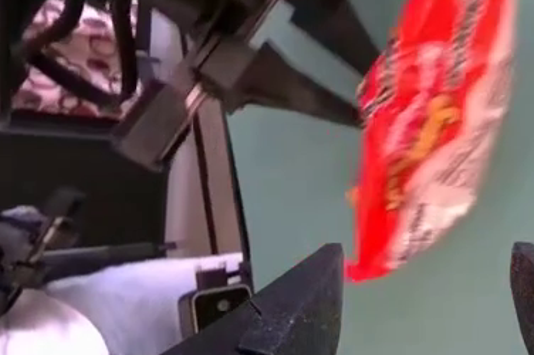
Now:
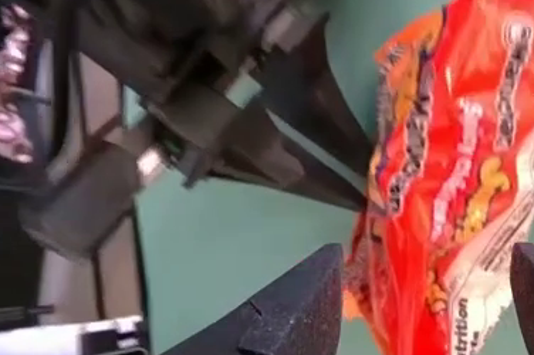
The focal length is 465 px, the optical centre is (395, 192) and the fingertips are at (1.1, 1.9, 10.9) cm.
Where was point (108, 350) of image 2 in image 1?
[219, 285]
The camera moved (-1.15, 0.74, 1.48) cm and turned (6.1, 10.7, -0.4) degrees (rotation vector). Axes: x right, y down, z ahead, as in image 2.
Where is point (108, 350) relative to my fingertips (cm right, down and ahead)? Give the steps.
Same point in image 1: (219, 285)
Lens distortion: small
With the camera's turn undone = (219, 285) rotated by (-6.1, -10.7, 0.4) degrees = (103, 348)
Shift in x = 103 - 108 = -5 px, too small to triangulate
Depth by eye: about 27.9 cm
Right of the camera: about -17.4 cm
Down from the camera: about 9.6 cm
Offset = (right, down, depth) - fingertips = (-17.4, 9.6, 27.9) - (1.1, 1.9, 10.9) = (-18.5, 7.7, 17.0) cm
Between the fingers? no
